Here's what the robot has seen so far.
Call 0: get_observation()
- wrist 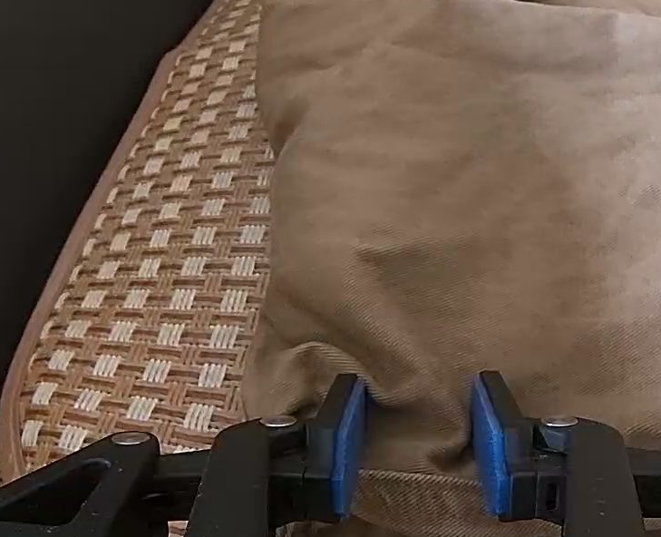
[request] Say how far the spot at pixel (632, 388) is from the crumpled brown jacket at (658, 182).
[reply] The distance of the spot at pixel (632, 388) from the crumpled brown jacket at (658, 182) is about 2.3 inches.
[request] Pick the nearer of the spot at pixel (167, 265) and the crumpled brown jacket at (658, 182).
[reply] Comparing the spot at pixel (167, 265) and the crumpled brown jacket at (658, 182), the smaller distance from the camera belongs to the crumpled brown jacket at (658, 182).
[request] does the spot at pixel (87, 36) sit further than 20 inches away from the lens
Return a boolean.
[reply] false
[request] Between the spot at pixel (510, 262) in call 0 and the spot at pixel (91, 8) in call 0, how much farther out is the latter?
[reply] The distance from the camera to the spot at pixel (91, 8) in call 0 exceeds that to the spot at pixel (510, 262) in call 0 by 5.2 inches.
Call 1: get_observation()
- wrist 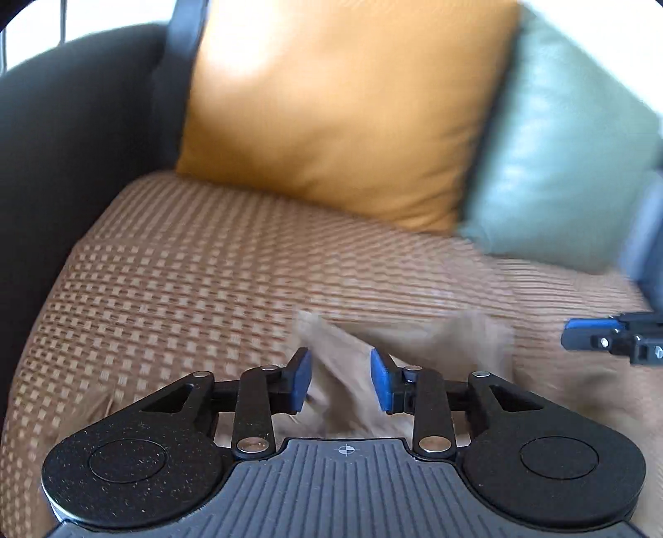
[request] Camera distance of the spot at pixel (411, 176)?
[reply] Seen from the camera, the spot at pixel (411, 176) lies at a depth of 14.4 inches.
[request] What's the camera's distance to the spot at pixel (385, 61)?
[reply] The spot at pixel (385, 61) lies at roughly 10.9 inches from the camera.
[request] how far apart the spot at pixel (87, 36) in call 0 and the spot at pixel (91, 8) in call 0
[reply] In the real scene, the spot at pixel (87, 36) in call 0 and the spot at pixel (91, 8) in call 0 are separated by 0.6 inches, point to point.
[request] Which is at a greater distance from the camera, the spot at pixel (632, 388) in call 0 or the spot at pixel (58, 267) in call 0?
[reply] Between the spot at pixel (632, 388) in call 0 and the spot at pixel (58, 267) in call 0, the greater distance from the camera belongs to the spot at pixel (58, 267) in call 0.
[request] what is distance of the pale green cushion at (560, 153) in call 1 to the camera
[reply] Relative to the camera, the pale green cushion at (560, 153) in call 1 sits at a depth of 13.1 inches.
